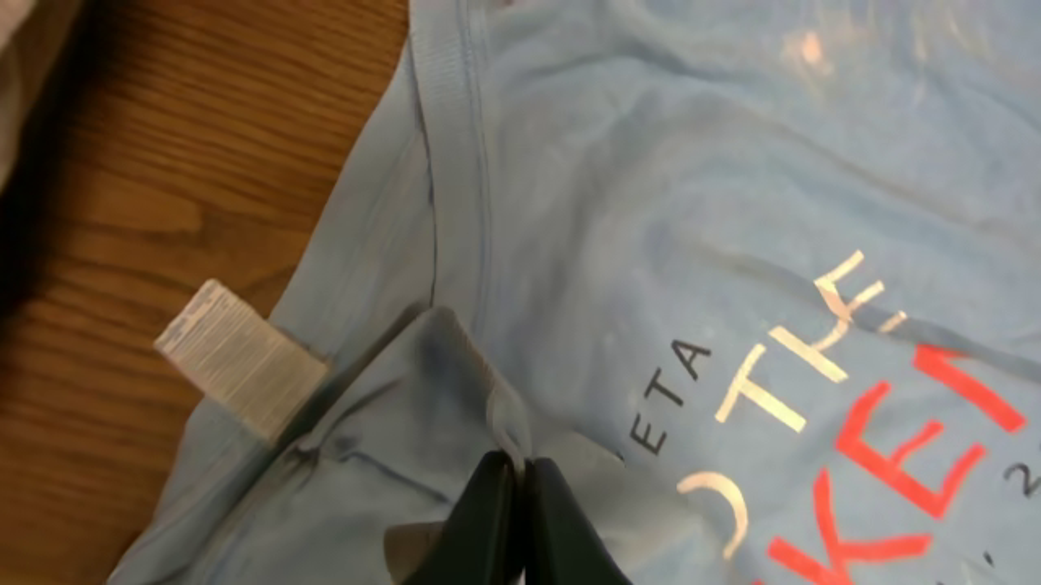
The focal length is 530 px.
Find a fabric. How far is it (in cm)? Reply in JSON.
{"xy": [700, 192], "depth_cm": 17.6}
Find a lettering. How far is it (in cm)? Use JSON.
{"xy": [706, 480], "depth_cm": 17.9}
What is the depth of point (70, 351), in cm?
15.8
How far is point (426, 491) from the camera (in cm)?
16.6
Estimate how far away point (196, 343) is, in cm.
16.1
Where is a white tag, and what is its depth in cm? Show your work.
Position in the image: (233, 355)
Edge pixels: (181, 314), (299, 405)
Span in the image = √((299 - 181)² + (405 - 314)²) = 149 px
Physical span ≈ 4.7 cm
Distance from the camera = focal length · physical span / span in the image = 530 · 4.7 / 149 = 16.7 cm
